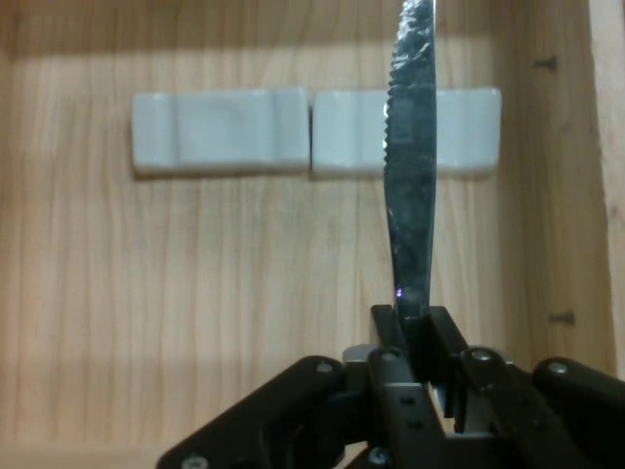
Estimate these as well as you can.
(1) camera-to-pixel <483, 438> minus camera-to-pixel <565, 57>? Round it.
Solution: About -20 cm
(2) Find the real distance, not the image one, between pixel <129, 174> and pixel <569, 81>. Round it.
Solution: About 26 cm
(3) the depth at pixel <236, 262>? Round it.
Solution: About 36 cm
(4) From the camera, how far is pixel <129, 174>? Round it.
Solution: About 38 cm
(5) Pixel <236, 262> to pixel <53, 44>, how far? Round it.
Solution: About 19 cm
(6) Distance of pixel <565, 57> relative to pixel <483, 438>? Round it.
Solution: About 26 cm
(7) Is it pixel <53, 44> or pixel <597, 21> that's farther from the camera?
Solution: Pixel <53, 44>
